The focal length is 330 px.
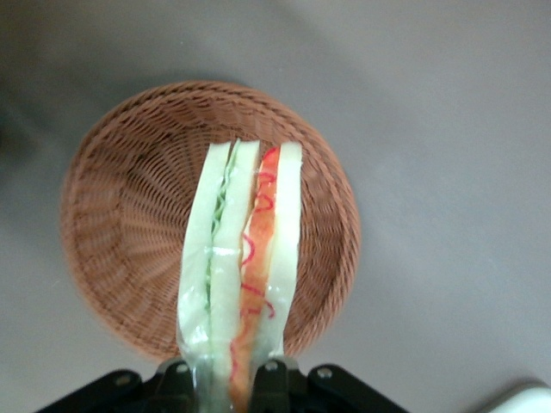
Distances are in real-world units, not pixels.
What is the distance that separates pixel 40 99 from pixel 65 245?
16.1cm

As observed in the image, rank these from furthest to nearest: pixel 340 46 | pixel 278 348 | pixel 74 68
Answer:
1. pixel 74 68
2. pixel 340 46
3. pixel 278 348

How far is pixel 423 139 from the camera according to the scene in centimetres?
33.4

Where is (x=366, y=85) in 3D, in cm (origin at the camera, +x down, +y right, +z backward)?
(-12.3, 8.7, -32.8)

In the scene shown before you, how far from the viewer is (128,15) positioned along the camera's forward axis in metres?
0.331

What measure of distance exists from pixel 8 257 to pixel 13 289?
0.041m

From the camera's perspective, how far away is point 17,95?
35.6 centimetres

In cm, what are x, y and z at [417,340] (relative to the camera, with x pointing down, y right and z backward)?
(14.8, 15.9, -38.0)

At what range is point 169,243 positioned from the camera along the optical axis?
0.362 meters

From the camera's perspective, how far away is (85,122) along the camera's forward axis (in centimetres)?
35.6

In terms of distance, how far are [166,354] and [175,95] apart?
0.867 ft

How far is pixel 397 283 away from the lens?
36.8 cm

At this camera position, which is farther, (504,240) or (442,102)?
(504,240)

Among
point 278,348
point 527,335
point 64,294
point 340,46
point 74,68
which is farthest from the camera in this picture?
point 64,294

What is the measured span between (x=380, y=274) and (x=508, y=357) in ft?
0.581

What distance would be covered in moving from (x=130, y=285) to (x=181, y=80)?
8.96 inches

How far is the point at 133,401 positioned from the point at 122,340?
28.8 cm

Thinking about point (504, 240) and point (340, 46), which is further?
point (504, 240)

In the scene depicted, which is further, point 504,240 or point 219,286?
point 504,240

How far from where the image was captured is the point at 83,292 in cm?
34.2

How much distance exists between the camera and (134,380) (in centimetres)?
10.6

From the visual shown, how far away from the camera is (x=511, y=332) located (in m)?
0.370

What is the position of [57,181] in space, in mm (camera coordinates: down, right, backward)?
(-32, -248, -372)
